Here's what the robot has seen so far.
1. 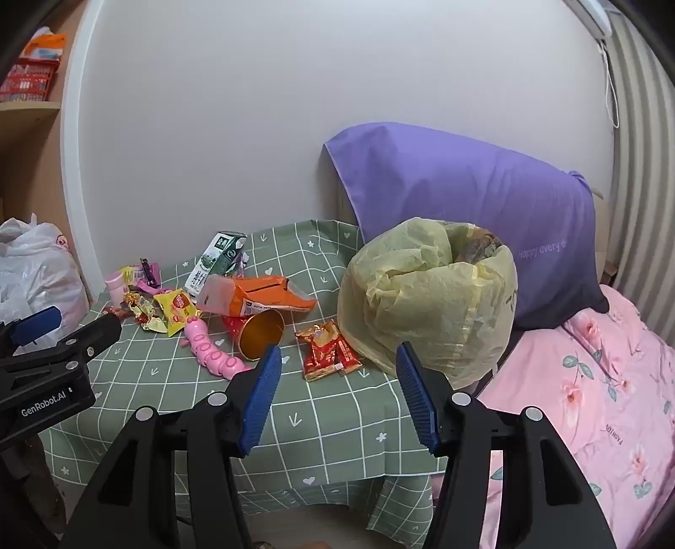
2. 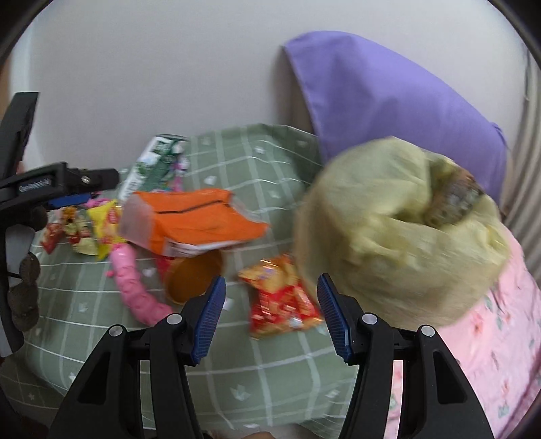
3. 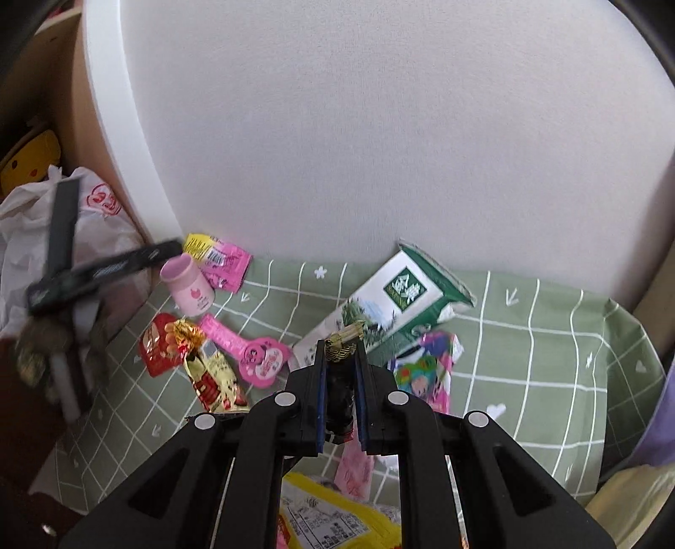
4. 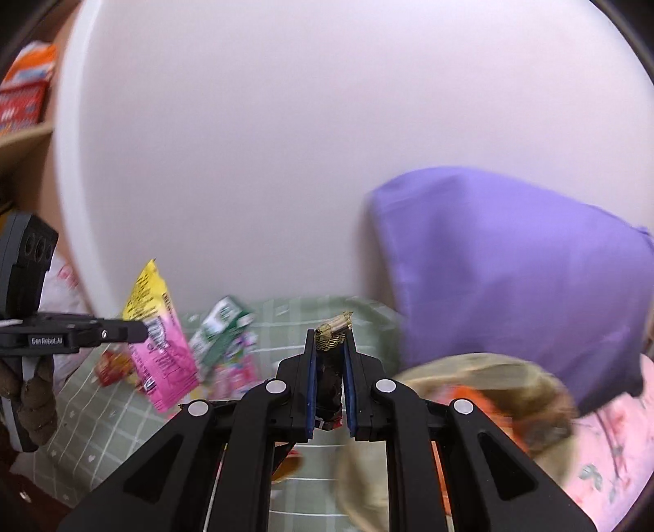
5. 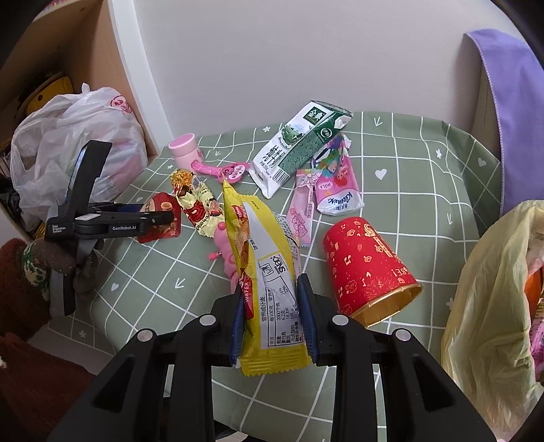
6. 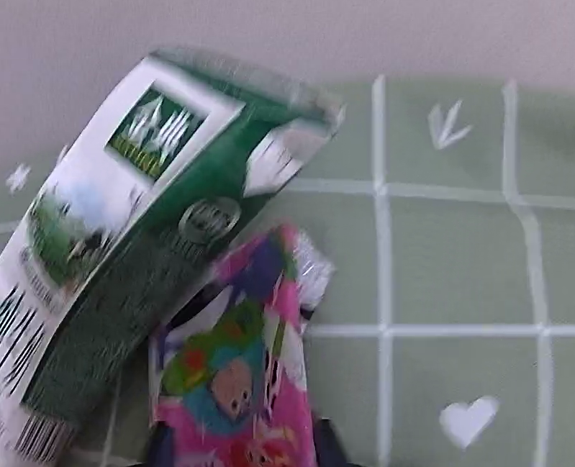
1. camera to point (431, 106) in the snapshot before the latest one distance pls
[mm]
About 210 mm from the camera.
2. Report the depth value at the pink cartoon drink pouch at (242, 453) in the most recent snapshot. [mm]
I'd say 93 mm.
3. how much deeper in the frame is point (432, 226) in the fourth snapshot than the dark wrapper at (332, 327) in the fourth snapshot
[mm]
The gap is 197 mm.
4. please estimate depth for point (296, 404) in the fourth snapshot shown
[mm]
It's roughly 72 mm from the lens.
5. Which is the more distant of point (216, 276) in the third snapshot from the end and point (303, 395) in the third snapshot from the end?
It would be point (216, 276) in the third snapshot from the end.
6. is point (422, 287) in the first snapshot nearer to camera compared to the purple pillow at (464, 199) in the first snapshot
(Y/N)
Y
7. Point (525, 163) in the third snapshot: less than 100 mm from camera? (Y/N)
N
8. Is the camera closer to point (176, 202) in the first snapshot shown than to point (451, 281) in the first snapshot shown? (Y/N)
N
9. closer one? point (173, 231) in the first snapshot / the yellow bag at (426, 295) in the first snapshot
The yellow bag at (426, 295) in the first snapshot sits closer.
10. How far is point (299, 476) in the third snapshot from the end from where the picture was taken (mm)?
I'd say 235 mm.
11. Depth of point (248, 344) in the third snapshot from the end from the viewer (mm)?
Close to 380 mm.
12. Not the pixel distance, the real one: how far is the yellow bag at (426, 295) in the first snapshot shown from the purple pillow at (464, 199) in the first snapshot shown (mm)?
Straight line: 331 mm.
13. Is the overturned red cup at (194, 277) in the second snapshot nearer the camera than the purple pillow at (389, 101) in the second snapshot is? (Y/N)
Y
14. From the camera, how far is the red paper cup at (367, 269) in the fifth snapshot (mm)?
The camera is 138 mm from the red paper cup at (367, 269) in the fifth snapshot.
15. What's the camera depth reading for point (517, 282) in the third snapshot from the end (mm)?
261 mm.
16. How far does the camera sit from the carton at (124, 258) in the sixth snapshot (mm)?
It's roughly 110 mm from the lens.
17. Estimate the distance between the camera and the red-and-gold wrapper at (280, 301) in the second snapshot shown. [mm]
The depth is 193 mm.
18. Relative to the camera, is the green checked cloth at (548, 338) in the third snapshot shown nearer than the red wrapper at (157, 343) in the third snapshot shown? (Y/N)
Y
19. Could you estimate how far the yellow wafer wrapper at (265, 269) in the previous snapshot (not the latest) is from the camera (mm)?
104 mm, roughly.
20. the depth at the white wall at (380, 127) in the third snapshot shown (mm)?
Roughly 164 mm.
